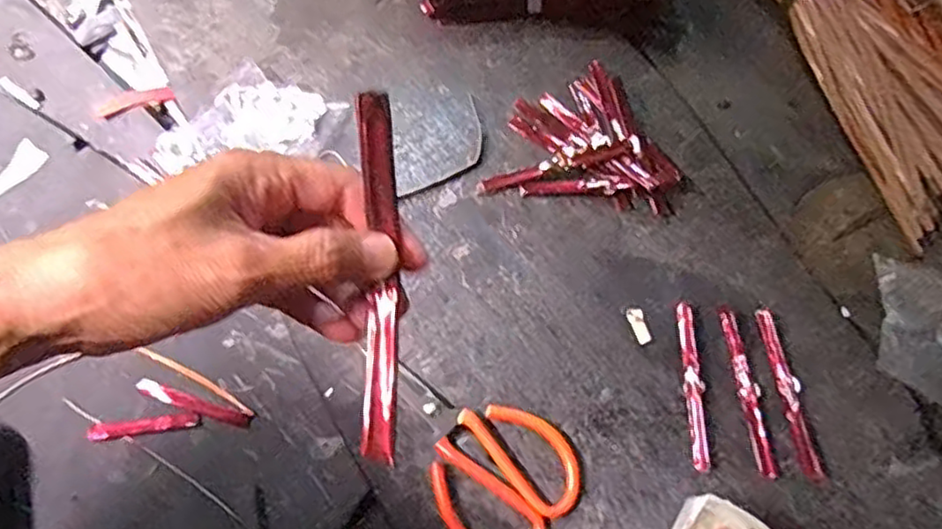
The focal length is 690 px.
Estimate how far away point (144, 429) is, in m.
0.584
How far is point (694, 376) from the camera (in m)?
0.567
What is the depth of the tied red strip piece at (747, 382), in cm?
57.4
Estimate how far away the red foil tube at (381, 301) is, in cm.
28.3
